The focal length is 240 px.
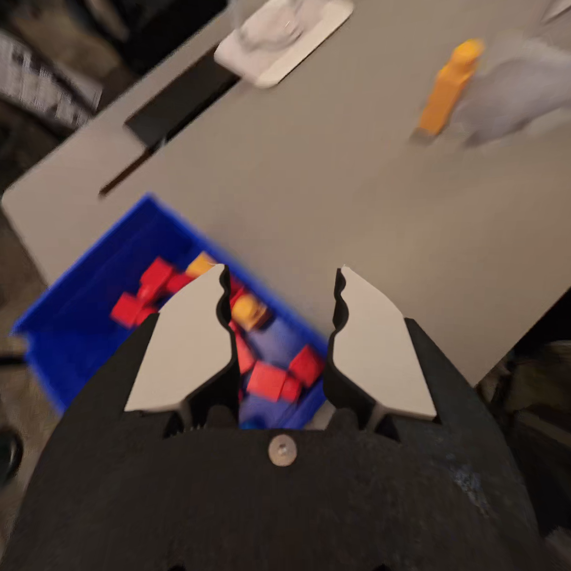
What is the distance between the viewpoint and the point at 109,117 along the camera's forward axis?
1.529ft

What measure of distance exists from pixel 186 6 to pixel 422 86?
1116 mm

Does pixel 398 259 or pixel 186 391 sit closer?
pixel 186 391

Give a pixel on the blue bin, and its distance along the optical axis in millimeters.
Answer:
(80,309), 296 millimeters

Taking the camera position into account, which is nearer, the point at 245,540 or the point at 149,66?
the point at 245,540

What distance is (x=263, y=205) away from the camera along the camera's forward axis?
365 mm

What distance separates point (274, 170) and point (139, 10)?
3.432 ft

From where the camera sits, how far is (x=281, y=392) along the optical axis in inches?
10.51

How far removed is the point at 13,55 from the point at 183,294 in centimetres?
174.6

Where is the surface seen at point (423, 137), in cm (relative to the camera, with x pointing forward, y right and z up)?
(35.1, 20.2, 21.7)

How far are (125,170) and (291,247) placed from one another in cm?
33.9

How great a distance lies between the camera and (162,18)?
35.48 inches

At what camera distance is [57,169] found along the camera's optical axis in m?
0.453

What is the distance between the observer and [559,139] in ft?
1.047

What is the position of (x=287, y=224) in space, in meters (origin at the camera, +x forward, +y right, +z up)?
(0.351, 0.003, 0.090)

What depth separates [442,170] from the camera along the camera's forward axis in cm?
33.4

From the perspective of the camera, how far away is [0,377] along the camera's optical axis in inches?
47.93

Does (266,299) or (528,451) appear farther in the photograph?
(528,451)
